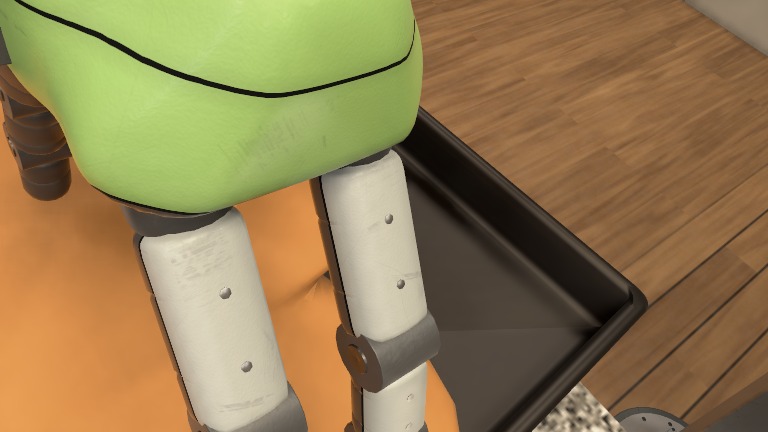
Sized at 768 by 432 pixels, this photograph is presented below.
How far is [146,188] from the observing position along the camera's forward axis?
90 millimetres

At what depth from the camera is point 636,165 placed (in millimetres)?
2061

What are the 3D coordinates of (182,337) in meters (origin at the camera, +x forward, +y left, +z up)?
(0.106, 0.035, -0.021)

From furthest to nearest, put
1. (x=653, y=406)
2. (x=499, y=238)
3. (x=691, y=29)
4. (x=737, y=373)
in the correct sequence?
(x=691, y=29) > (x=737, y=373) > (x=653, y=406) > (x=499, y=238)

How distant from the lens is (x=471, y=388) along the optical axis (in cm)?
37.4

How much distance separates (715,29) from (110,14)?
125.99 inches

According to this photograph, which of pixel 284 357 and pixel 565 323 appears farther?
pixel 565 323

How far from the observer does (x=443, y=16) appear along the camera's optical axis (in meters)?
2.427

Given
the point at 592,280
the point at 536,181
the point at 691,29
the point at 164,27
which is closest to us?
the point at 164,27

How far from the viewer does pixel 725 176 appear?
2111 mm

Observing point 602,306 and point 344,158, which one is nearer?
point 344,158

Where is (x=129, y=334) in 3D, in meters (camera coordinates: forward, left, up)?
(0.226, 0.093, -0.043)

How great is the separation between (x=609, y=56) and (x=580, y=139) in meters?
0.578

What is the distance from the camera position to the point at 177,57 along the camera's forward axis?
0.080m

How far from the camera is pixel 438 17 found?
241.6 centimetres

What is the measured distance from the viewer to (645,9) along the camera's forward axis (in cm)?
277.4

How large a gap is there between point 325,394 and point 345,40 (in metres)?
0.183

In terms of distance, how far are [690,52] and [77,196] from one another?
2.834 metres

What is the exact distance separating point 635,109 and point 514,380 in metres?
2.120

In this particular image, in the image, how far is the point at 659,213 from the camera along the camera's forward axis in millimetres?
1931

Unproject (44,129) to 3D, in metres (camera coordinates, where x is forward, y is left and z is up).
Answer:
(0.182, 0.100, 0.025)

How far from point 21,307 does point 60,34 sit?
0.548 ft
